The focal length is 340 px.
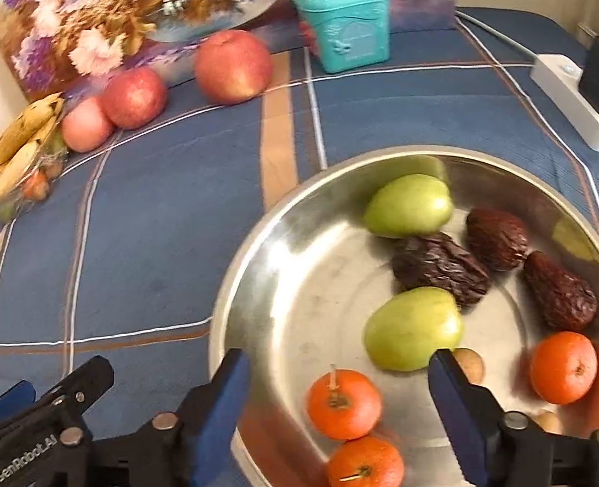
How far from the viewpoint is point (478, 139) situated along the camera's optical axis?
21.3cm

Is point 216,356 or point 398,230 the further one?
point 398,230

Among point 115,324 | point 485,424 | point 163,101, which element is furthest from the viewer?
point 163,101

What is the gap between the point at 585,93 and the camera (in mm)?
186

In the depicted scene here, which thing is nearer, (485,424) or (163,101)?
(485,424)

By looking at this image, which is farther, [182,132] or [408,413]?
[182,132]

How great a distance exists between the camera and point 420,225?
171 mm

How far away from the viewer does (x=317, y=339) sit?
182mm

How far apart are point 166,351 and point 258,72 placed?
243 millimetres

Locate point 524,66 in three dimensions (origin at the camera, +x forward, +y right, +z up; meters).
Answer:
(0.258, 0.227, 0.194)

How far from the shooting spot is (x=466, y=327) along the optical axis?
164mm

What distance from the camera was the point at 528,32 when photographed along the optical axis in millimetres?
293

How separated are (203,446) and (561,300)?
0.17 meters

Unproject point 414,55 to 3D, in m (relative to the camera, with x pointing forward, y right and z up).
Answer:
(0.291, 0.111, 0.195)

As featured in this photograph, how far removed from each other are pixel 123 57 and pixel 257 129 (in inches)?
9.20

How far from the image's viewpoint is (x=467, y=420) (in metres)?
0.07

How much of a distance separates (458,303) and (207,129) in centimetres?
25.3

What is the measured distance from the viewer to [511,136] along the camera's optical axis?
210 mm

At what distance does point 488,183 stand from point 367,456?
0.17 m

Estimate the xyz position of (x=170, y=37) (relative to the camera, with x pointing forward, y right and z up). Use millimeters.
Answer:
(317, -155, 239)

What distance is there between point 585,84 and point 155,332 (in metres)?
0.39

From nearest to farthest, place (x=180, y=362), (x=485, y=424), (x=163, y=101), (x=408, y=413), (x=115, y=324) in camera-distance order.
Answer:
(x=485, y=424), (x=408, y=413), (x=180, y=362), (x=115, y=324), (x=163, y=101)

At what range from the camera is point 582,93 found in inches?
7.48
